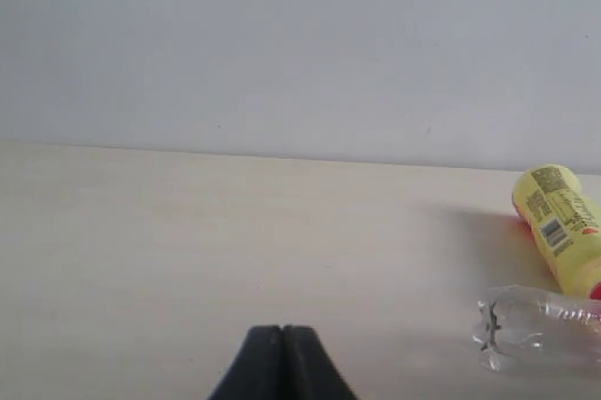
Depth-wise, along the approach, the yellow bottle at pixel (x=593, y=262) lies in front of the fingers by 304 mm.
Measured left/right from the fingertips, the yellow bottle at pixel (x=593, y=262) sits 240 mm right.
